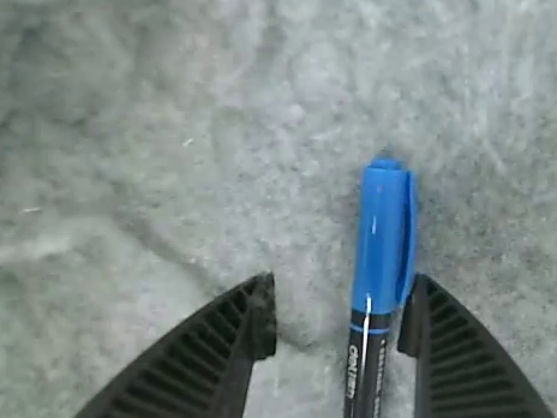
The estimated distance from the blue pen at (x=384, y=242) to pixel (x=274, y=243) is 3.3 cm.
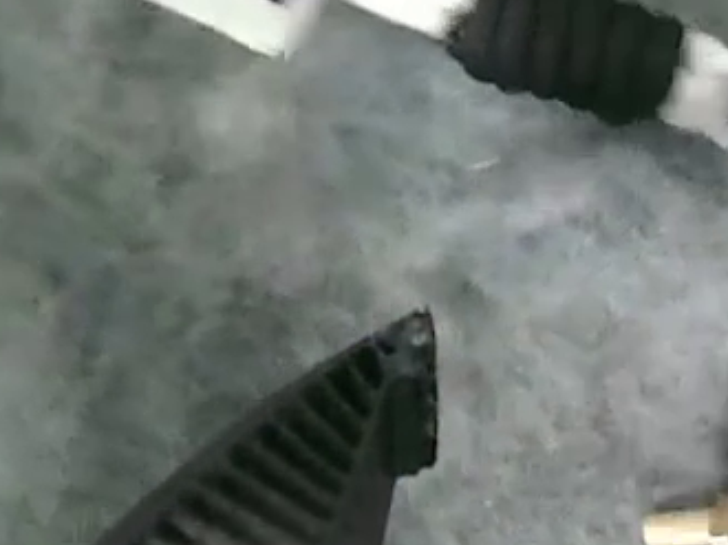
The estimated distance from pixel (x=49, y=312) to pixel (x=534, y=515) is 9.2 cm.
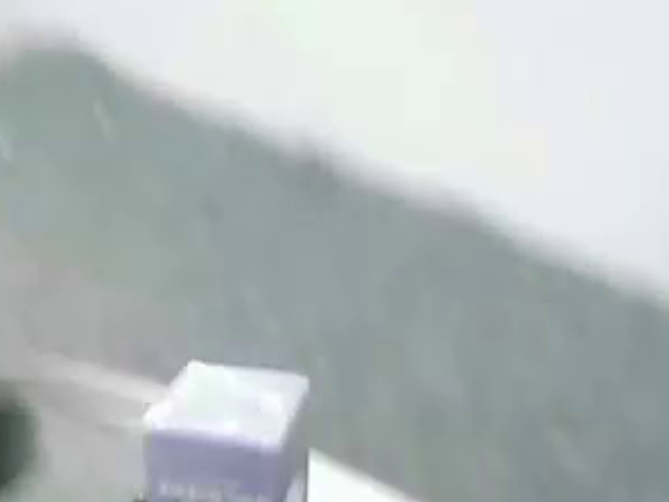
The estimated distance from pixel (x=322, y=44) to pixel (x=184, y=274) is 18.4 cm.
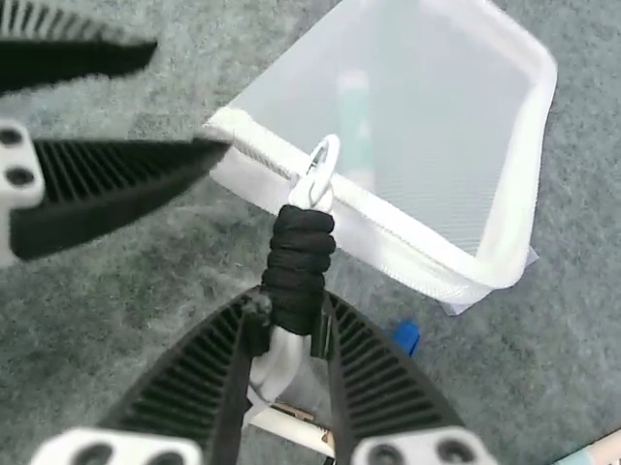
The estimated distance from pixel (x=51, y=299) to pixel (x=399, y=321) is 18.7 cm.
